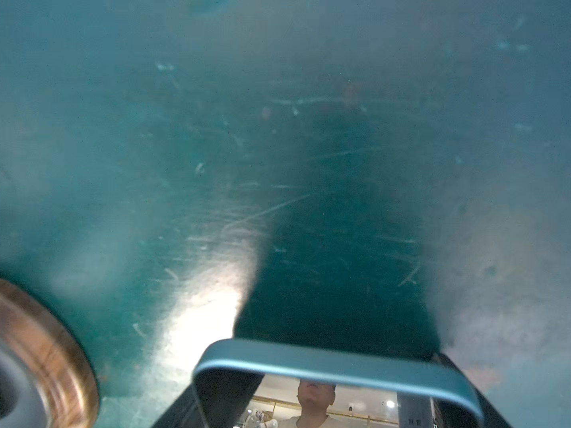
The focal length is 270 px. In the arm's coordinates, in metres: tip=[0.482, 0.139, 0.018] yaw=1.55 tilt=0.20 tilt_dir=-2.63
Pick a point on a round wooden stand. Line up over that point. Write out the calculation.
Round wooden stand: pixel (20, 363)
Where the gripper would land: (319, 359)
Offset right in the image ≈ -0.111 m
Offset up in the image ≈ -0.002 m
Image right, in the arm's axes = (cos(yaw), sin(yaw)) = (cos(1.55), sin(1.55)) = (0.021, 1.000)
Image up, in the arm's axes = (-sin(yaw), cos(yaw)) = (-1.000, 0.021)
Move = offset right × image right + offset up × image up = -0.111 × (0.021, 1.000) + (-0.002) × (-1.000, 0.021) = (0.000, -0.111) m
Goal = tip + move = (0.482, 0.139) + (0.000, -0.111) = (0.482, 0.028) m
Distance to move = √(0.000² + (-0.111)²) = 0.111 m
Lined up to begin with (within 0.02 m)? 0.111 ≥ 0.02, so no
